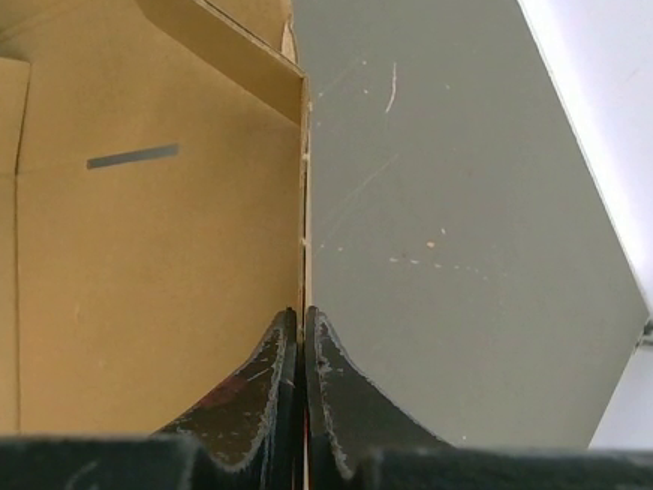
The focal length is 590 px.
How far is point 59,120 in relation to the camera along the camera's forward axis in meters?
0.252

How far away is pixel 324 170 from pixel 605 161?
0.387 metres

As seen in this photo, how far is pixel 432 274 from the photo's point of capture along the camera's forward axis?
1.548 ft

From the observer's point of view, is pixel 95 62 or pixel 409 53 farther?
pixel 409 53

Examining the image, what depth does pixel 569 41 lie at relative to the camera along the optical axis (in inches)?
22.92

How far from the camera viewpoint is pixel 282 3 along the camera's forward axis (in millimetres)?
174

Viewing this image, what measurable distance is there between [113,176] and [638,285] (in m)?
0.662

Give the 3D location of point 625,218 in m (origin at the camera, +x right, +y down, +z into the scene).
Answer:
(0.341, -0.031, 0.672)

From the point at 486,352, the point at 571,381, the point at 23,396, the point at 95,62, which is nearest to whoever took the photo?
the point at 95,62

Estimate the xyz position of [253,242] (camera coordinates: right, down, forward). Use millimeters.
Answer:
(-24, -1, 194)

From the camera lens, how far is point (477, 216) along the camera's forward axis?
509mm

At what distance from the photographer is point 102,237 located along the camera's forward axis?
0.775 feet

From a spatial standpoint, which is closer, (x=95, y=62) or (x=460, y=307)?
(x=95, y=62)

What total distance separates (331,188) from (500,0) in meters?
0.274

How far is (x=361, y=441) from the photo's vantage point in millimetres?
73

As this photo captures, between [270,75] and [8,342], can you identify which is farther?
[8,342]

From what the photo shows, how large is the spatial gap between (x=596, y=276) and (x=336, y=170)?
14.81 inches

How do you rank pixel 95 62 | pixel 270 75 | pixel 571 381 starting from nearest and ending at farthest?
1. pixel 270 75
2. pixel 95 62
3. pixel 571 381

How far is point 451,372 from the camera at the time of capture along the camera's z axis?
0.484 m

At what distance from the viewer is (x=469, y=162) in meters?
0.505

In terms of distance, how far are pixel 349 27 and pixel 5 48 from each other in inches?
9.26

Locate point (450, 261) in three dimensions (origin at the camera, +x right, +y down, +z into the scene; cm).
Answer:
(10.2, 1.4, 48.5)

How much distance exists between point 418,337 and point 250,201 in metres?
0.296
